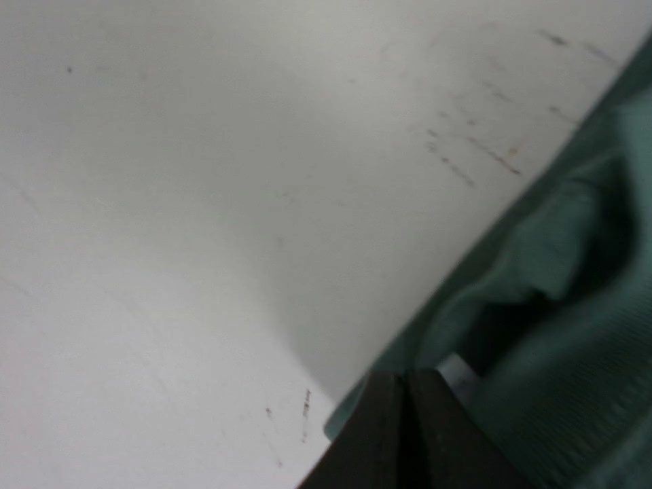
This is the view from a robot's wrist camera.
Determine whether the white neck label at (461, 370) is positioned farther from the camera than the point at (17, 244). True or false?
false
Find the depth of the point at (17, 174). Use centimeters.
24.3
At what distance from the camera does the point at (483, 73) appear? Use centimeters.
15.9
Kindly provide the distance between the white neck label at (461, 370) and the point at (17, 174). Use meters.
0.186
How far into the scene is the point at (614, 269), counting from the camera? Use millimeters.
131
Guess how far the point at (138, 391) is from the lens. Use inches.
8.1
